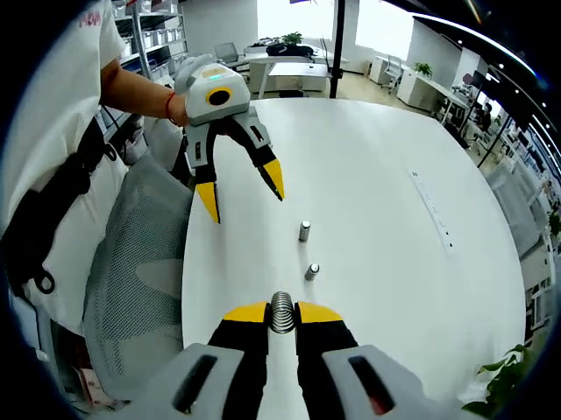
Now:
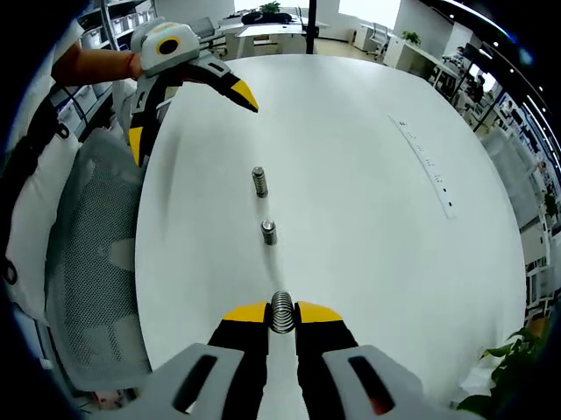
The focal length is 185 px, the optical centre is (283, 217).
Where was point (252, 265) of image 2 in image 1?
[293, 296]
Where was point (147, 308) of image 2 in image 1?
[193, 328]
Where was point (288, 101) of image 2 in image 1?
[319, 152]
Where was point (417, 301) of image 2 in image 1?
[419, 324]
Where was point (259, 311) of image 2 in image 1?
on the gripper
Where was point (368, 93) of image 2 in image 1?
[385, 142]
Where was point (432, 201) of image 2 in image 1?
[436, 243]
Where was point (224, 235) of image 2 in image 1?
[271, 271]
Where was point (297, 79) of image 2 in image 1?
[324, 127]
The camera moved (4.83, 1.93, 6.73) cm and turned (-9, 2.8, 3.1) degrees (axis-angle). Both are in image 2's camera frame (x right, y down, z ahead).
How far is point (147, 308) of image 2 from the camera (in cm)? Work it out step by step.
Match in image 1: (193, 328)
Lens distortion: too large to triangulate
Depth by eye ≈ 19.5 cm
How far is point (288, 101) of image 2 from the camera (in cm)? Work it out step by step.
Match in image 1: (319, 152)
Lens distortion: too large to triangulate
Depth by eye ≈ 36.2 cm
